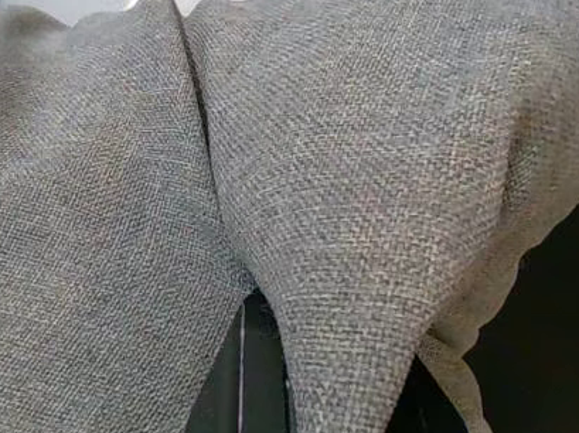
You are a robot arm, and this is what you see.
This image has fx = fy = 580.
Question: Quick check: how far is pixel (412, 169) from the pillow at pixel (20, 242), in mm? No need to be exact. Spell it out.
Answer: Seventy-one millimetres

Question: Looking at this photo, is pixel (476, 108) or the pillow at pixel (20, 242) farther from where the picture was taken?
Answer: The pillow at pixel (20, 242)

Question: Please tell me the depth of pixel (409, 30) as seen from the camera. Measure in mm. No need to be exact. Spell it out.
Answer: Ninety-eight millimetres

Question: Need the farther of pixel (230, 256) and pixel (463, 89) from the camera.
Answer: Pixel (230, 256)

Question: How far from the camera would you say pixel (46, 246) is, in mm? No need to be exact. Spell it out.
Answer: One hundred two millimetres

